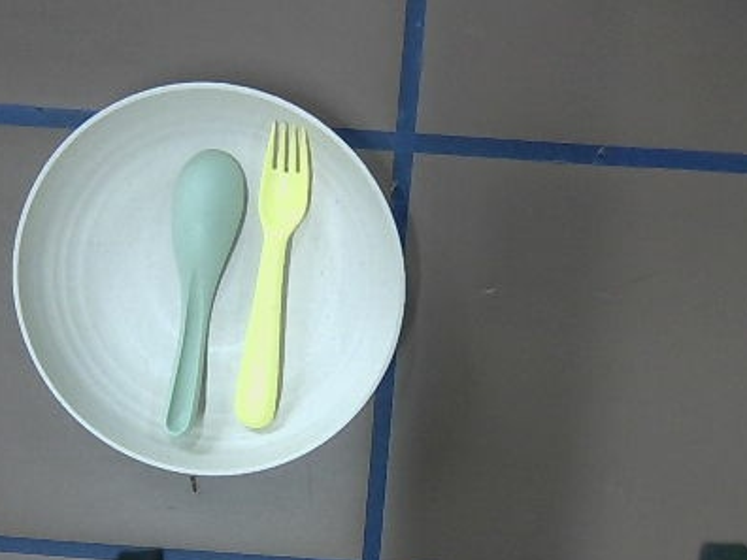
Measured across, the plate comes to 7.7 inches.
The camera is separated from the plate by 18.0 inches.
